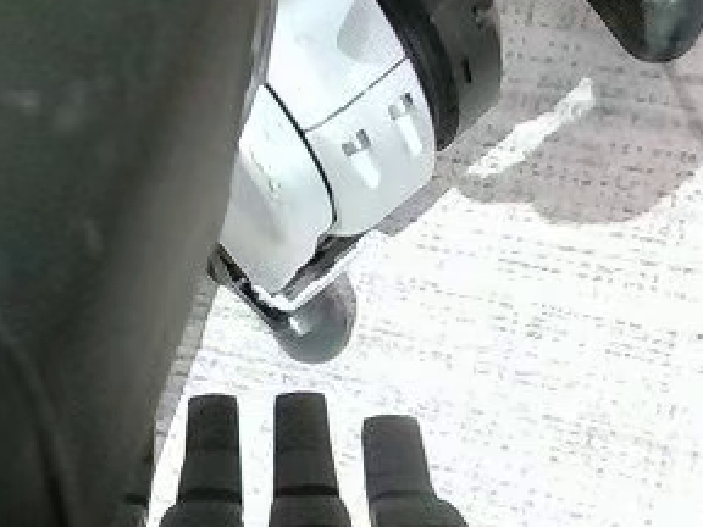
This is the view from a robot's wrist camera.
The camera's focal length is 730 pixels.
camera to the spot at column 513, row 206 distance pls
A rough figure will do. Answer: 60 cm
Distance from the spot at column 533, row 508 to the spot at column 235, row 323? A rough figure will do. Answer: 26 cm
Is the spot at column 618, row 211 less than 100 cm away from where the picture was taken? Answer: Yes
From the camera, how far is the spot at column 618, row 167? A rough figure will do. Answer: 60 cm
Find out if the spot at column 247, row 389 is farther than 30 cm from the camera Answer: Yes
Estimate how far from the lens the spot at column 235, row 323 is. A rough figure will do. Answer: 58 cm
